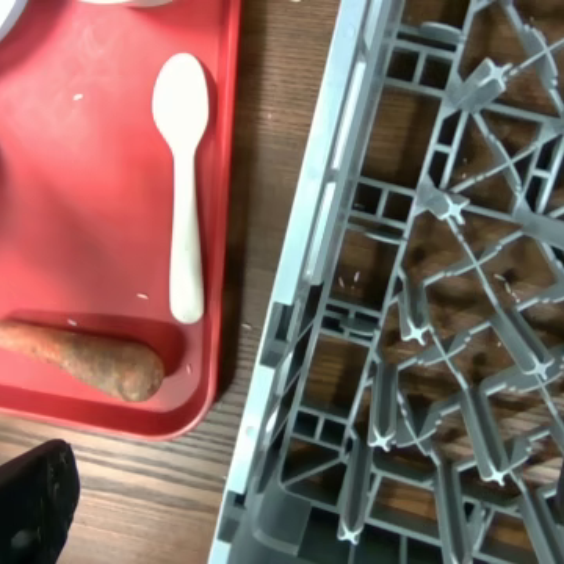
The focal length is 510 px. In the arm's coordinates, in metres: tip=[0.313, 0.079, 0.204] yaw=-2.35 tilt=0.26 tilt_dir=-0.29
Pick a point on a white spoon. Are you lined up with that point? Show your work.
White spoon: at (182, 86)
Where the gripper would land: (364, 269)
Error right in the picture: about -0.106 m
Error up in the picture: about 0.105 m
Picture right, in the arm's axes = (cos(yaw), sin(yaw)) = (cos(-2.35), sin(-2.35)) = (-0.703, -0.711)
Picture up, in the arm's axes = (-sin(yaw), cos(yaw)) = (0.711, -0.703)
Move = error right * picture right + error up * picture up = -0.106 * (-0.703, -0.711) + 0.105 * (0.711, -0.703) = (0.149, 0.002) m
New position = tip + move = (0.313, 0.079) + (0.149, 0.002) = (0.462, 0.081) m
Length of the move = sqrt(0.149^2 + 0.002^2) = 0.149 m
Lined up (within 0.02 m)? 0.149 >= 0.02, so no
